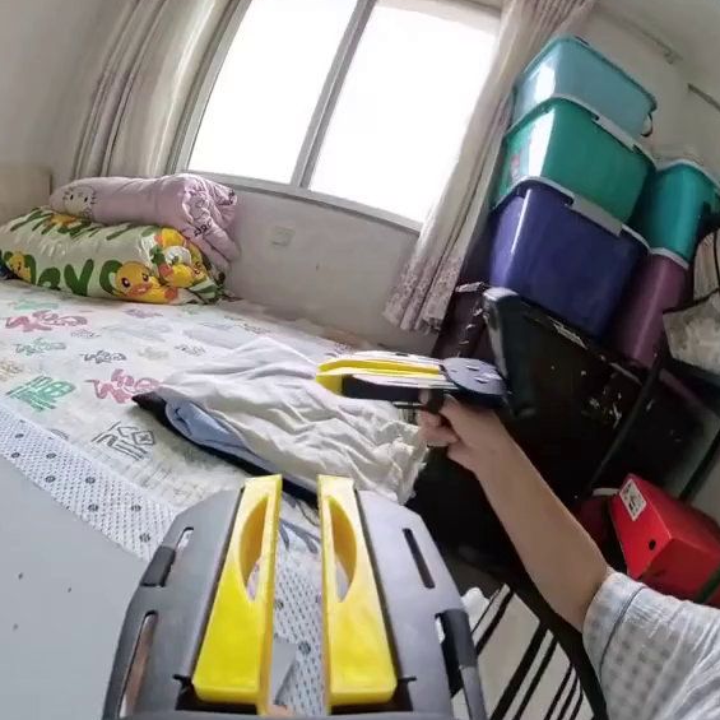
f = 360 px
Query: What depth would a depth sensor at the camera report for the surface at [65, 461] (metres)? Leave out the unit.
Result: 0.41
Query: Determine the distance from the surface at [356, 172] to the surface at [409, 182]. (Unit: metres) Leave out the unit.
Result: 0.39
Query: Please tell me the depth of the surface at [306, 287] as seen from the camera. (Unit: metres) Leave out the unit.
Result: 2.45
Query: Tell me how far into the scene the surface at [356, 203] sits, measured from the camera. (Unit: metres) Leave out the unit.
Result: 2.40
